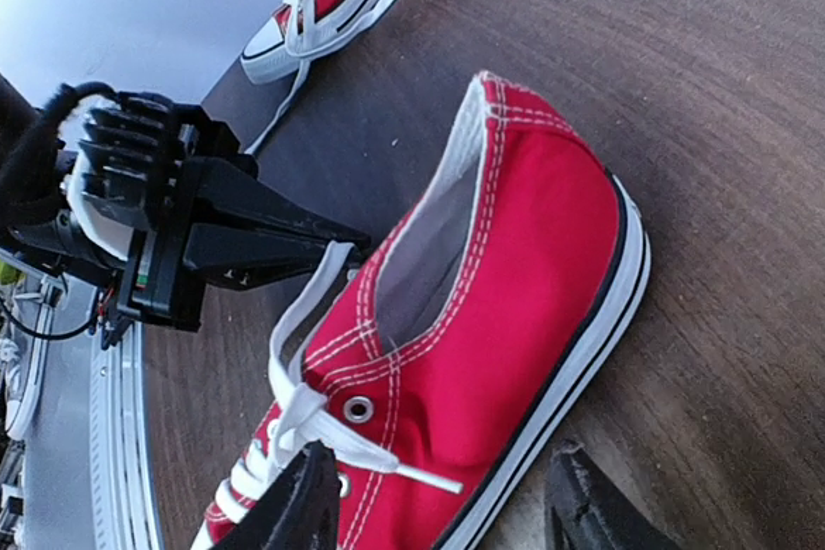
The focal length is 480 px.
### Tell the distance of the fingers tips to the shoe at pixel (444, 365).
Roughly 5 centimetres.

